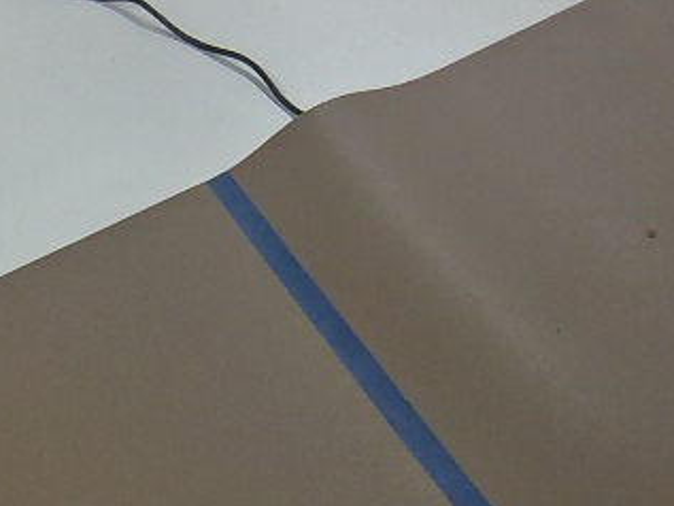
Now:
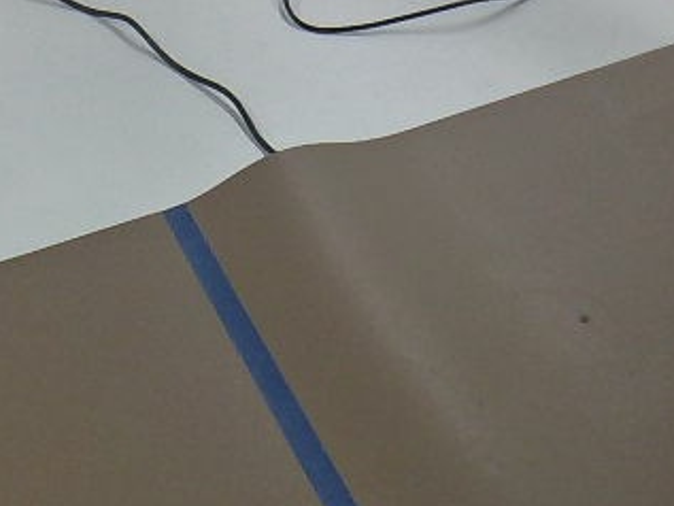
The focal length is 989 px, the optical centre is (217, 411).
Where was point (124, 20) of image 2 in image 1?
[132, 1]
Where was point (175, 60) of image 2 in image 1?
[189, 35]
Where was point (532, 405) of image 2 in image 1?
[610, 327]
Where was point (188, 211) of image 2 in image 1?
[232, 178]
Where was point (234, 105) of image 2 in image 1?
[255, 71]
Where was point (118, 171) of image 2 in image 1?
[147, 152]
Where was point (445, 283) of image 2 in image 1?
[503, 217]
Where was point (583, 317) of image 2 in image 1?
[650, 233]
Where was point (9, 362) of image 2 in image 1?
[77, 350]
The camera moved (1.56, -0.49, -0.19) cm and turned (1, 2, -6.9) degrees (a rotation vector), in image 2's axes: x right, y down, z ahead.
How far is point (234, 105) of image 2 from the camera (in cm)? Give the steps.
In image 1: (255, 71)
Lens distortion: small
With the camera's turn undone = (255, 71) rotated by (-1, -2, 6.9) degrees = (260, 96)
Parallax in x = 260 − 234 = 26 px
Pixels from centre = 260 − 217 = 43 px
Depth = (focal length × move right − pixels from centre × move ahead) ÷ parallax = (989 × 1.56 − 43 × (-0.19)) ÷ 26 = (1542.84 − (-8.17)) ÷ 26 = 1551.01 ÷ 26 = 59.7 cm
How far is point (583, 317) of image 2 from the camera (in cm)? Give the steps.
In image 1: (650, 233)
Lens distortion: small
With the camera's turn undone = (650, 233) rotated by (-1, -2, 6.9) degrees = (625, 303)
Parallax in x = 625 − 583 = 42 px
Pixels from centre = 625 − 217 = 408 px
Depth = (focal length × move right − pixels from centre × move ahead) ÷ parallax = (989 × 1.56 − 408 × (-0.19)) ÷ 42 = (1542.84 − (-77.52)) ÷ 42 = 1620.36 ÷ 42 = 38.6 cm
